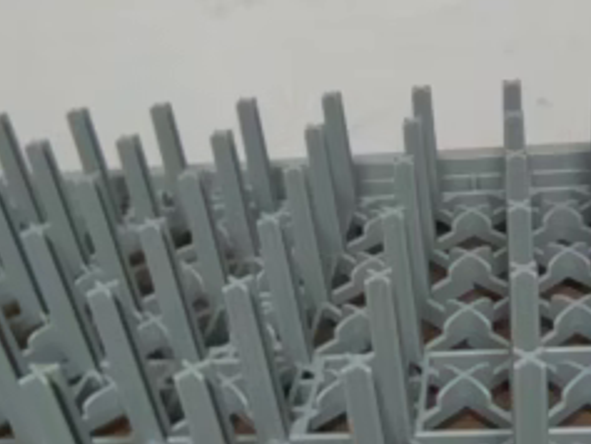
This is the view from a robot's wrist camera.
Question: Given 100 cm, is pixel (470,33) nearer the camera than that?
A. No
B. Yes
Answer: B

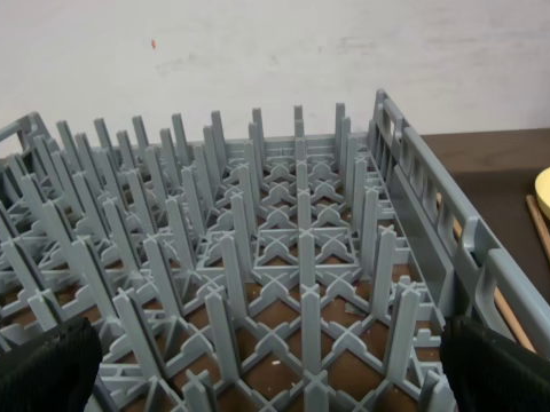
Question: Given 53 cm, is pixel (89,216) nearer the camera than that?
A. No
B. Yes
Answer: B

